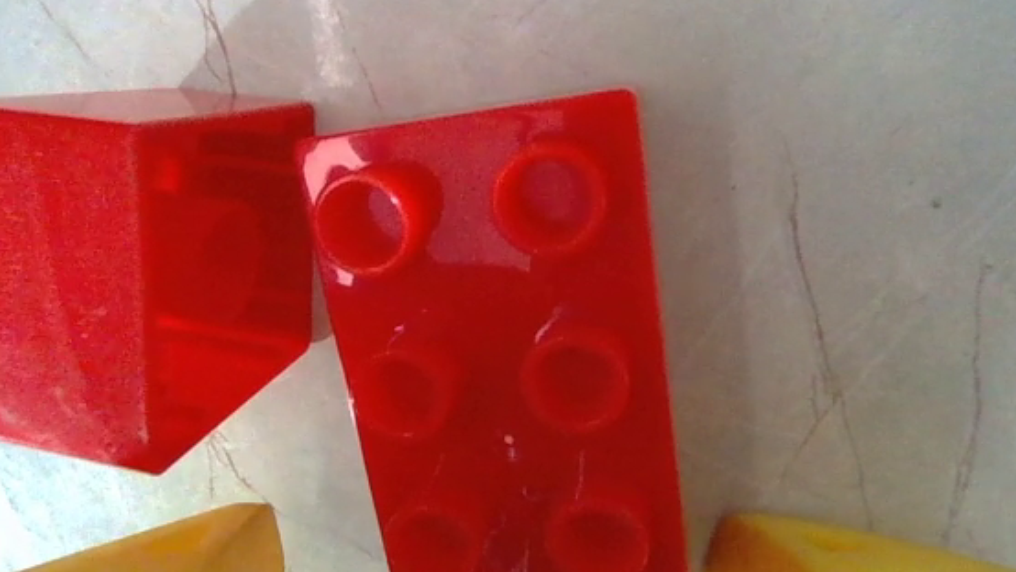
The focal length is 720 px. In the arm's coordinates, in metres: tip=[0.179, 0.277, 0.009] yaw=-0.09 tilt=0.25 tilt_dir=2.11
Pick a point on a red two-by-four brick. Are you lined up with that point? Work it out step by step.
Red two-by-four brick: at (505, 378)
Where the gripper would land: (507, 541)
Gap right in the image ≈ 0.002 m
Gap up in the image ≈ 0.030 m
Image right, in the arm's axes = (cos(yaw), sin(yaw)) = (cos(-0.09), sin(-0.09)) = (0.996, -0.090)
Image up, in the arm's axes = (-sin(yaw), cos(yaw)) = (0.090, 0.996)
Move = gap right × image right + gap up × image up = 0.002 × (0.996, -0.090) + 0.030 × (0.090, 0.996) = (0.005, 0.030) m
Goal = tip + move = (0.179, 0.277) + (0.005, 0.030) = (0.184, 0.307) m
Distance to move = √(0.005² + 0.030²) = 0.030 m
Lined up (within 0.02 m)? 0.030 ≥ 0.02, so no
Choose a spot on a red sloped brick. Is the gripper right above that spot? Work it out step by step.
Red sloped brick: at (120, 294)
Where the gripper would land: (507, 541)
Gap right in the image ≈ -0.029 m
Gap up in the image ≈ 0.041 m
Image right, in the arm's axes = (cos(yaw), sin(yaw)) = (cos(-0.09), sin(-0.09)) = (0.996, -0.090)
Image up, in the arm's axes = (-sin(yaw), cos(yaw)) = (0.090, 0.996)
Move = gap right × image right + gap up × image up = -0.029 × (0.996, -0.090) + 0.041 × (0.090, 0.996) = (-0.025, 0.043) m
Goal = tip + move = (0.179, 0.277) + (-0.025, 0.043) = (0.154, 0.320) m
Distance to move = √((-0.025)² + 0.043²) = 0.050 m
Lined up (within 0.02 m)? 0.050 ≥ 0.02, so no
